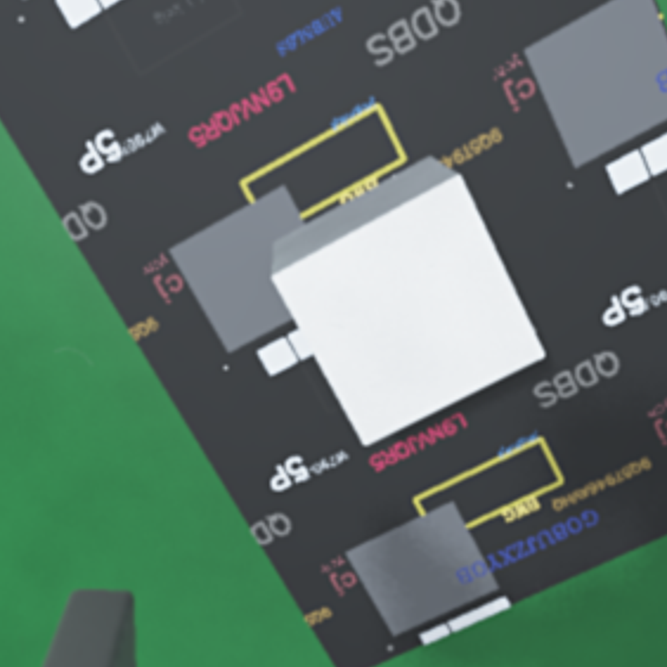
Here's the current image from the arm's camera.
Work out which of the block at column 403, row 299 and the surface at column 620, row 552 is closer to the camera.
Between the block at column 403, row 299 and the surface at column 620, row 552, the lens is nearest to the block at column 403, row 299.
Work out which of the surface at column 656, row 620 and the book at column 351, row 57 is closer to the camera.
Between the surface at column 656, row 620 and the book at column 351, row 57, the lens is nearest to the book at column 351, row 57.
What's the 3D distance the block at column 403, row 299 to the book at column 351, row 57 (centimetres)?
The actual distance between the block at column 403, row 299 and the book at column 351, row 57 is close to 6.7 centimetres.
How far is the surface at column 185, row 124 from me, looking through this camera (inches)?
Along the camera's viewing axis, the surface at column 185, row 124 is 10.0 inches out.
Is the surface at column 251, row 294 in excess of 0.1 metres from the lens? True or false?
True
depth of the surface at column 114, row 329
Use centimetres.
The distance between the lens and the surface at column 114, row 329 is 28.2 centimetres.
